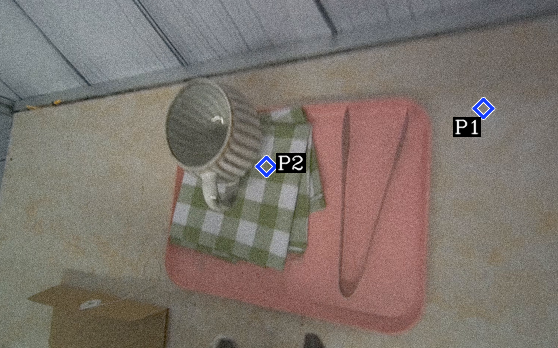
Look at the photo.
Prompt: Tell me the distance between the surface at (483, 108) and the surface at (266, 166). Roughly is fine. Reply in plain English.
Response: About 9 inches.

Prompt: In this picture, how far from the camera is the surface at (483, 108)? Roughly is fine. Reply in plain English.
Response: 10 inches.

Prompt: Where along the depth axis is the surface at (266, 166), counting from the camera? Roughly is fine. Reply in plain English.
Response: 12 inches or so.

